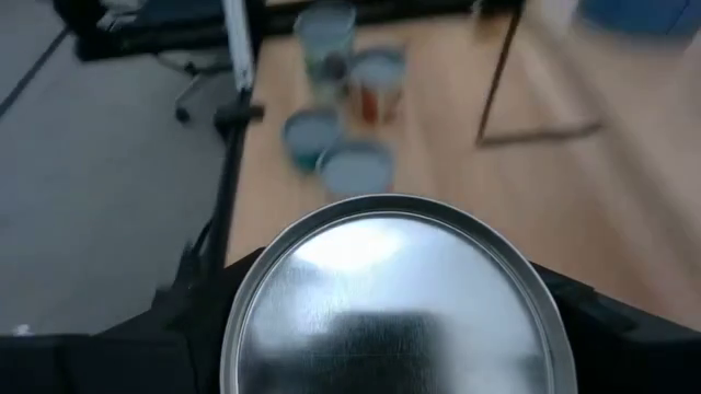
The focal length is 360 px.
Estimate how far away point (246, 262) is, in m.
0.094
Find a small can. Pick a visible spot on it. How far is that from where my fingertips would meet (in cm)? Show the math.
Where the fingertips would meet: pixel (382, 260), depth ≈ 10.9 cm
Small can: pixel (378, 64), depth ≈ 37.1 cm
Ahead = object depth − fingertip depth = 37.1 − 10.9 = 26.2 cm
Right of the fingertips ≈ 2.1 cm
Down from the fingertips ≈ -16.1 cm
Total distance = √(ahead² + right² + down²) = √(26.2² + 2.1² + (-16.1)²) = 30.8 cm
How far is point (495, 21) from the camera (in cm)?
48.6
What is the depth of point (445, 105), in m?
0.400
